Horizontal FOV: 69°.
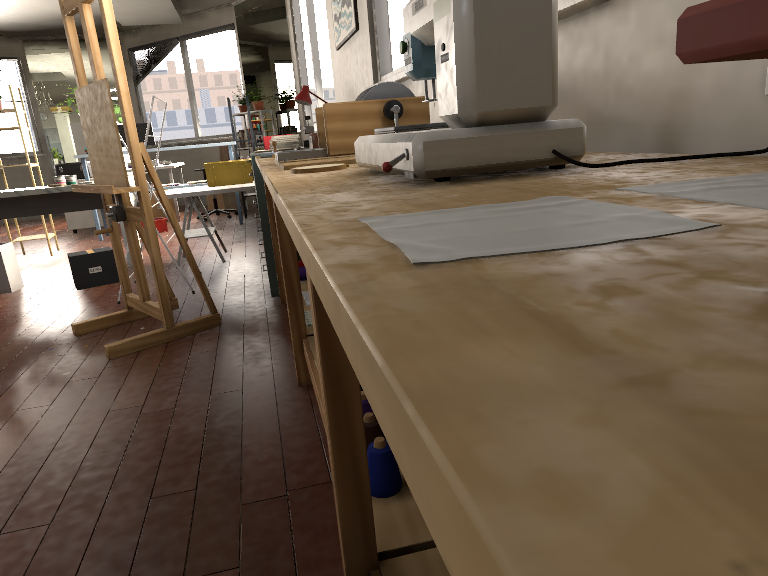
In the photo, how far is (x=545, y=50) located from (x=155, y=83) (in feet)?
138.89

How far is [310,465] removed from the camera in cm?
170.1

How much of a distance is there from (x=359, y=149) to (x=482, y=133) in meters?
0.40

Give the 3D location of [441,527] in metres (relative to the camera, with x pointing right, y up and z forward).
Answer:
(0.014, -0.059, 0.138)

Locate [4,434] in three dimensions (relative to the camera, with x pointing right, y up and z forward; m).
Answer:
(-1.400, -0.540, 2.065)

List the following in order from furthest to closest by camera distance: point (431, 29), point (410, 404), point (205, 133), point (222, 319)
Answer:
point (205, 133)
point (222, 319)
point (431, 29)
point (410, 404)

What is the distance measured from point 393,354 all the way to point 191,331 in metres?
2.98

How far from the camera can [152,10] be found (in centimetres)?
749.1

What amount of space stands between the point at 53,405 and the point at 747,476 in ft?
8.59

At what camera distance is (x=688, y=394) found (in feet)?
0.49

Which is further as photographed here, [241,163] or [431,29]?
[241,163]

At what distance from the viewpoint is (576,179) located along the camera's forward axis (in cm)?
67.6

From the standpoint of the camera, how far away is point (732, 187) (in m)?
0.50

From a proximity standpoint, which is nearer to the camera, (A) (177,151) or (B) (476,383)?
(B) (476,383)

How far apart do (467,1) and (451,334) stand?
63.8 cm

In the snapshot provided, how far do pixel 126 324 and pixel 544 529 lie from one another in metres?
3.52

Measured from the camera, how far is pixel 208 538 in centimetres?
142.2

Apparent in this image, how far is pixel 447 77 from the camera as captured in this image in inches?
30.66

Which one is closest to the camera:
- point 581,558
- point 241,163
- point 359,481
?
point 581,558

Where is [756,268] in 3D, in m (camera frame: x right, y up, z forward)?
(0.172, 0.009, 0.258)

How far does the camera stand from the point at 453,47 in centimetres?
74.2

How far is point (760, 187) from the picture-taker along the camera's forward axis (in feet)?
1.59

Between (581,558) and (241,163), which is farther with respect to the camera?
(241,163)
